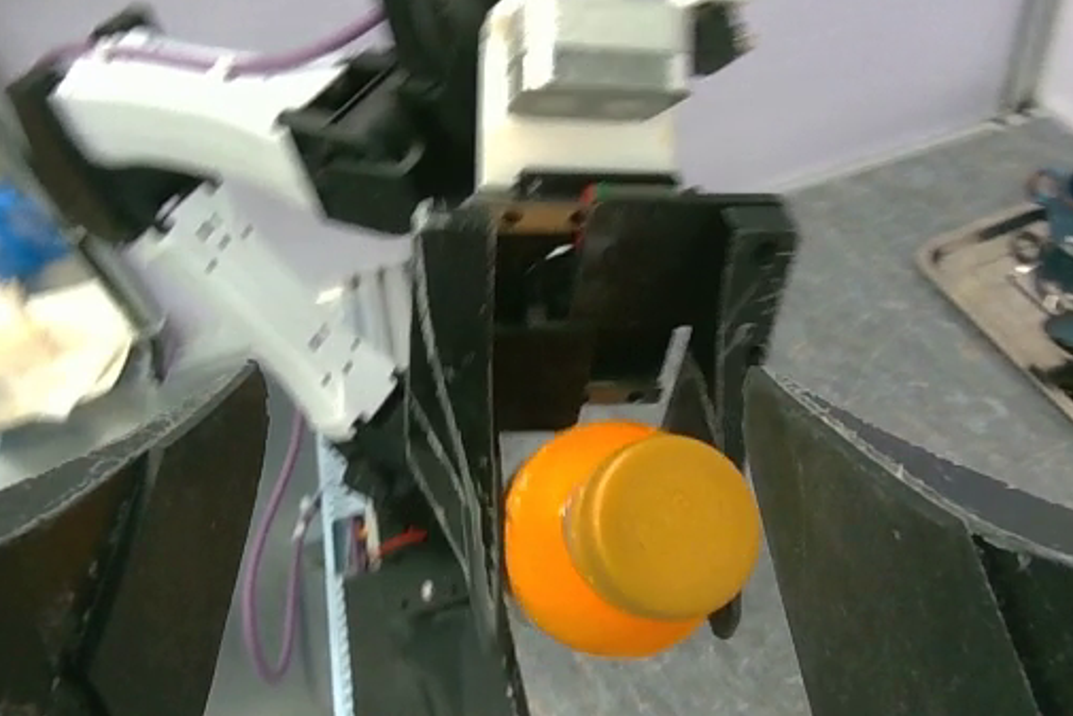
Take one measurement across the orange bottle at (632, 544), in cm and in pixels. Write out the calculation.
True span ≈ 5.8 cm
Edges: (632, 423), (632, 655)
Span in pixels = 655 - 423 = 232 px
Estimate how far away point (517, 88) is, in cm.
21.1
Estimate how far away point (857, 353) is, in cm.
73.3
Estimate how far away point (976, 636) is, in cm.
7.5
